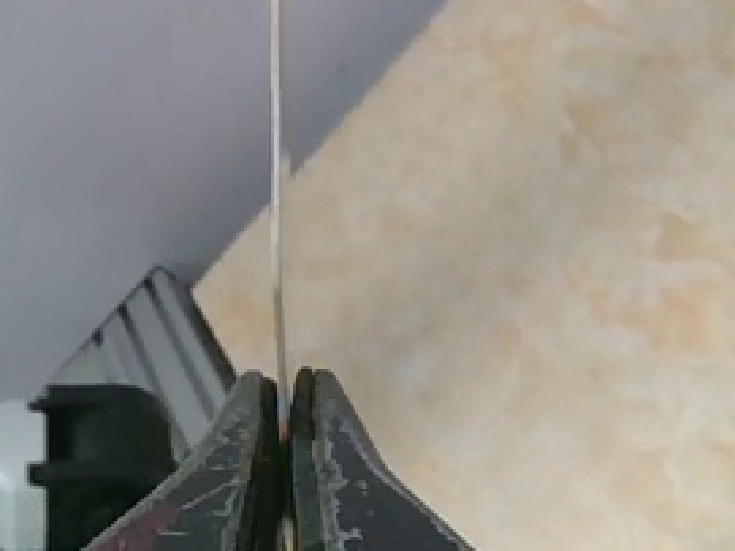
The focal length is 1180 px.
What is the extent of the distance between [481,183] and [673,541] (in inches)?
10.87

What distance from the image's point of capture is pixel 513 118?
73.3 cm

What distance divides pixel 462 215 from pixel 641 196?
12.4 cm

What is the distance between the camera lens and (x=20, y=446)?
0.582 metres

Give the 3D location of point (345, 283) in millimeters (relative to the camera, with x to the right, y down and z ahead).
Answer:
(-15, 5, 757)

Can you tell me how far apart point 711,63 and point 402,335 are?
23.2 centimetres

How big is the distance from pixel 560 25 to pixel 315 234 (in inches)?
8.42

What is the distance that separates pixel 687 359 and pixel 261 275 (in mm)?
352

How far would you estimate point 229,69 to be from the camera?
0.865 meters

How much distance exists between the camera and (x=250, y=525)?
95 mm

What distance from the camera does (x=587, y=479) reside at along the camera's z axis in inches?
21.98

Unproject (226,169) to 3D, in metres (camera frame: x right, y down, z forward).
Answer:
(-0.110, -0.082, 0.905)

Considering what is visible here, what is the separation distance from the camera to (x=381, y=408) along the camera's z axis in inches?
26.62

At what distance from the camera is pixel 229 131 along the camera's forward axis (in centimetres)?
88.9

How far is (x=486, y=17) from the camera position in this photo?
0.807 m

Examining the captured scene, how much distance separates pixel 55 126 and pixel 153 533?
0.784m

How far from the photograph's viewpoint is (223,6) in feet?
2.759

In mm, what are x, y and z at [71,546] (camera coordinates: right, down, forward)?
(-147, 135, 584)
